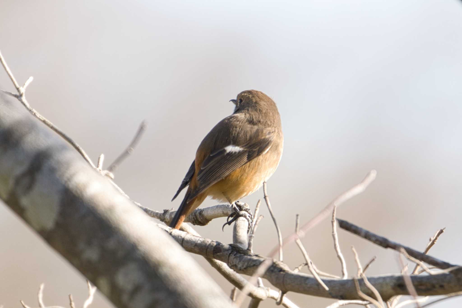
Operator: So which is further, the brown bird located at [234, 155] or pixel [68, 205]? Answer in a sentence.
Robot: Given the brown bird located at [234, 155] and pixel [68, 205], the farther one from the lens is the brown bird located at [234, 155].
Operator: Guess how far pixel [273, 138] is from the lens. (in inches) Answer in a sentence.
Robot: The range from the camera to pixel [273, 138] is 20 inches.
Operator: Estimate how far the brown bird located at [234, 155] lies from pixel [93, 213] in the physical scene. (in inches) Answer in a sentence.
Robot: The distance separating pixel [93, 213] and the brown bird located at [234, 155] is roughly 10 inches.
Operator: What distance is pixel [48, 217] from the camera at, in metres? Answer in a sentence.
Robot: Along the camera's viewing axis, pixel [48, 217] is 0.23 metres out.
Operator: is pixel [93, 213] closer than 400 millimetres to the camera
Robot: Yep
